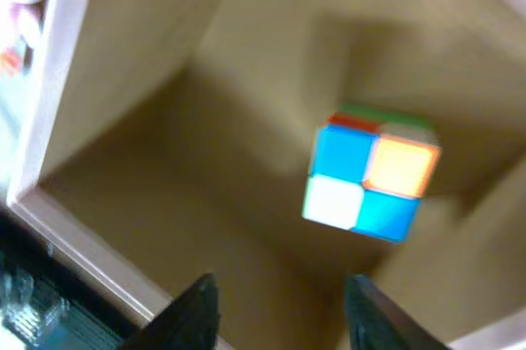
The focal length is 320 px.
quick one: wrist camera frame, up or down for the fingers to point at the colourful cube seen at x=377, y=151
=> For the jaws to point directly at the colourful cube seen at x=377, y=151, the camera frame direction is up.
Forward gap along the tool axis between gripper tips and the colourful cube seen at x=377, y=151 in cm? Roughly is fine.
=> Along the tool axis, the colourful cube seen at x=377, y=151 sits beyond the tool tip by 6 cm.
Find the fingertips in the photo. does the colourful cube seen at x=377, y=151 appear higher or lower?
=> The colourful cube seen at x=377, y=151 is higher in the photo.
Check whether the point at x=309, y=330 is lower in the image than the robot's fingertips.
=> Yes.
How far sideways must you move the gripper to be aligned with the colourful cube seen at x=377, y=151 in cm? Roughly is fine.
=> The side-to-side move that centers the gripper on the colourful cube seen at x=377, y=151 is 4 cm to the right.
